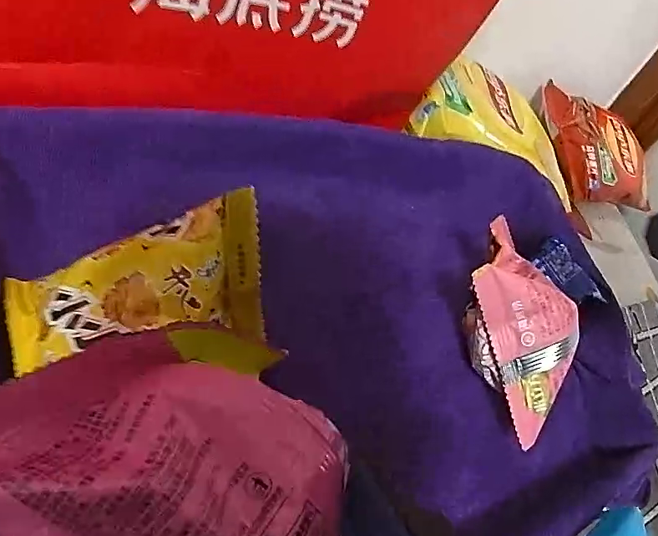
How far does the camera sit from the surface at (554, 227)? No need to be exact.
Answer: 0.31 metres
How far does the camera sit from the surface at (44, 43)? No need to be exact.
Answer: 0.16 metres
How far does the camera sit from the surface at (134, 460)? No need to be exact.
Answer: 0.08 metres
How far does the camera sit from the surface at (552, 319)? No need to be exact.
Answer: 0.21 metres
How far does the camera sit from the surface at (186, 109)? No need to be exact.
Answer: 0.20 metres
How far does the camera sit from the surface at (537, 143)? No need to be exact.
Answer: 0.38 metres
